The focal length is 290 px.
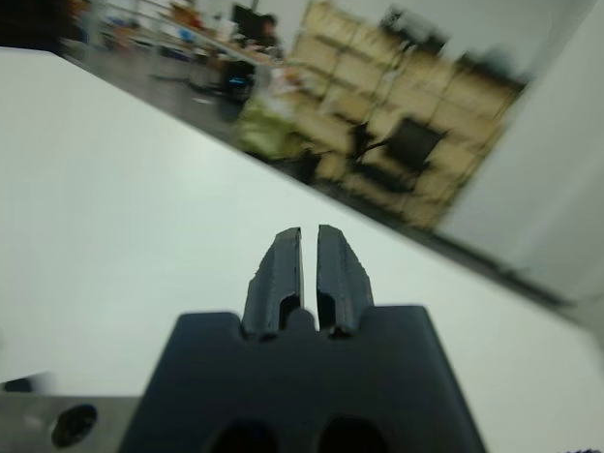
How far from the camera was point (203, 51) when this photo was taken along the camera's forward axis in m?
3.89

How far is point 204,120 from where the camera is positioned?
2.79 metres

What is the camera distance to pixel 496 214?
2.11 metres

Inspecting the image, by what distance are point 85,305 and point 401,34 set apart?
2.62 m

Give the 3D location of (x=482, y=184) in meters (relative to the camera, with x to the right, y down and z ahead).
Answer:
(1.333, -0.310, 2.103)

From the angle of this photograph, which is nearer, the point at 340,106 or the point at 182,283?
the point at 182,283

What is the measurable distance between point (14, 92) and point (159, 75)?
138.68 inches

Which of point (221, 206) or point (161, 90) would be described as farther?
point (161, 90)

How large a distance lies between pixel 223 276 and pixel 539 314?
0.56m

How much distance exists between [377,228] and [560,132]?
2.04m

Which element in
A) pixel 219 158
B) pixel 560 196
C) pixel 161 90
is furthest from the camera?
pixel 161 90

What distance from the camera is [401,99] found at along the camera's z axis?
230.8cm

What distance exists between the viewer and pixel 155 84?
10.439 feet

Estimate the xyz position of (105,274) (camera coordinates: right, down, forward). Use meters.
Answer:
(-0.185, 0.045, 0.273)

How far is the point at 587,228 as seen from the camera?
1849 mm

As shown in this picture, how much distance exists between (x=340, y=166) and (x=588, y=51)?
1.70m

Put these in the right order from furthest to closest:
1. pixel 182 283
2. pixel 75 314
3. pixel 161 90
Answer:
pixel 161 90 → pixel 182 283 → pixel 75 314

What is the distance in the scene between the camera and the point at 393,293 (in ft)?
1.31

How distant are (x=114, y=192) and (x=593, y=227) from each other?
2626mm

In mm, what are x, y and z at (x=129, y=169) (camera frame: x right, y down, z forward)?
(-257, -84, 439)

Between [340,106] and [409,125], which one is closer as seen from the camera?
[409,125]

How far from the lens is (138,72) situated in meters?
3.31

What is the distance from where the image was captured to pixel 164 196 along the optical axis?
1.350 feet
